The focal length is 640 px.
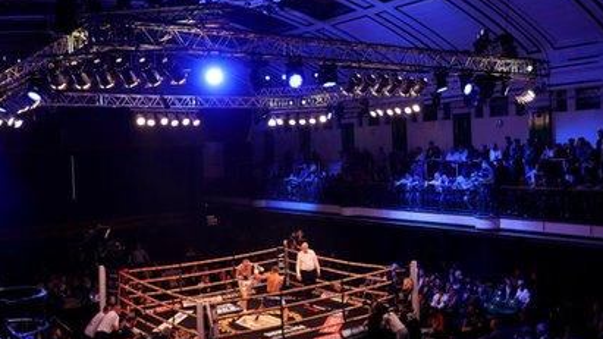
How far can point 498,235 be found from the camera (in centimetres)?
1525

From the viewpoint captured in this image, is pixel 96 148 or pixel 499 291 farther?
pixel 96 148

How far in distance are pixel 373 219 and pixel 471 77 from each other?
265 inches

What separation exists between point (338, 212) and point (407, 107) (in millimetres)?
4273

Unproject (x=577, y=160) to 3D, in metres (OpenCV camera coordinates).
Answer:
(6.14, -0.20, 13.92)

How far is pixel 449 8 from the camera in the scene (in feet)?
52.4

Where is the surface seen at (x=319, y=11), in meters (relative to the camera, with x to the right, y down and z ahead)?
(0.51, -4.44, 18.11)

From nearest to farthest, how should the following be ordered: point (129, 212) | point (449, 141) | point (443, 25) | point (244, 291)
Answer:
point (244, 291)
point (443, 25)
point (449, 141)
point (129, 212)

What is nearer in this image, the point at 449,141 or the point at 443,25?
the point at 443,25

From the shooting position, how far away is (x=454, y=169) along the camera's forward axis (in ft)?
58.9

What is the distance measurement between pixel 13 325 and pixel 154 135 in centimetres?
1773

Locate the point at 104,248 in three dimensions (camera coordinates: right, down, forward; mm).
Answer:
(-6342, 2573, 21008)

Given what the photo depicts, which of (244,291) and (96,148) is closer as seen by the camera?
(244,291)

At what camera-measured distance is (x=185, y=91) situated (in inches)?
874

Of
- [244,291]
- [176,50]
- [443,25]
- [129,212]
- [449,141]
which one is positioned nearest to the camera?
[176,50]

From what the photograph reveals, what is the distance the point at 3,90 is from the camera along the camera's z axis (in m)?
13.7

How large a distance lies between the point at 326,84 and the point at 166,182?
15.0 m

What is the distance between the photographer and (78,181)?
2339cm

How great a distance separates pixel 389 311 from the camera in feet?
40.4

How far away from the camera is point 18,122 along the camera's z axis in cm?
1742

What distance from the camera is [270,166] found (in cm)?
2594

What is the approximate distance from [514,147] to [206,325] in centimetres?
932

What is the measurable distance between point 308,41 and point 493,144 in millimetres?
9142
